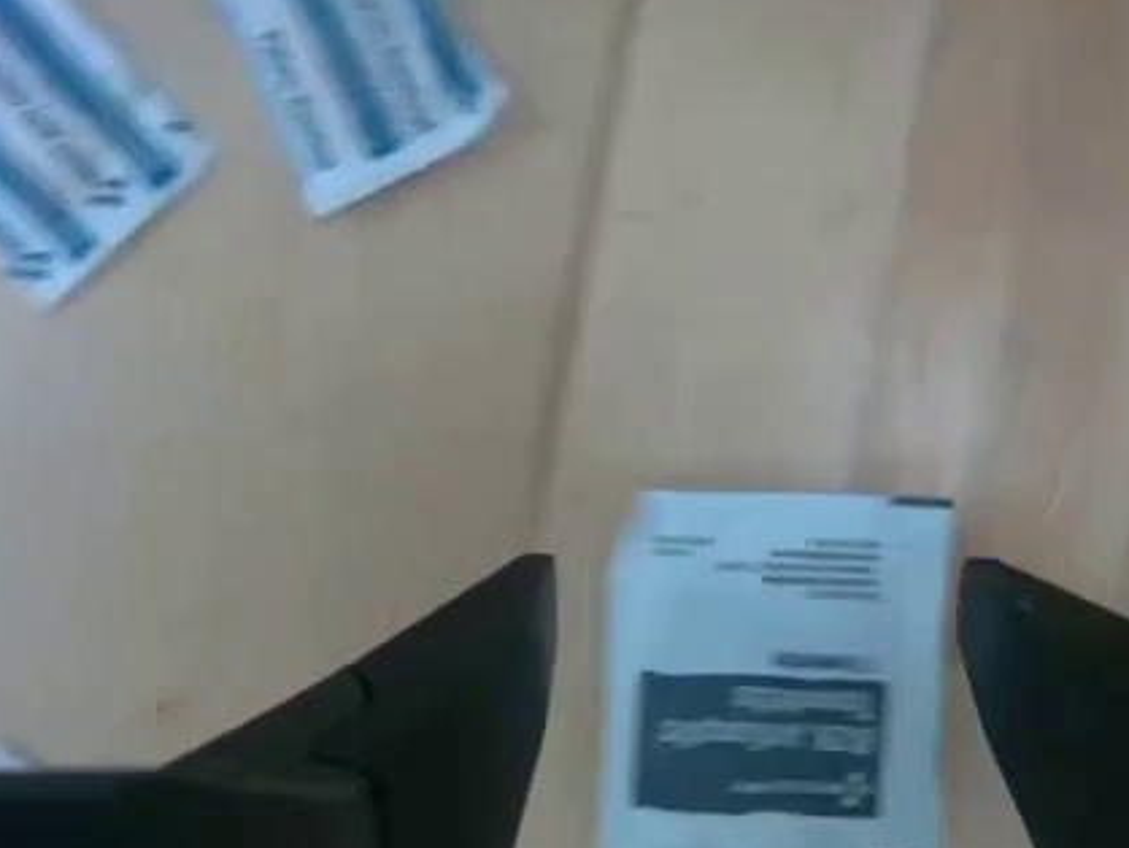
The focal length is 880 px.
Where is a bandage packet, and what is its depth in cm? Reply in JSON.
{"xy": [384, 95], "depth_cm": 12.9}
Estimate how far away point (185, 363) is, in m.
0.127
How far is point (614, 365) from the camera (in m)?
0.129
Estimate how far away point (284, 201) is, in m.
0.128
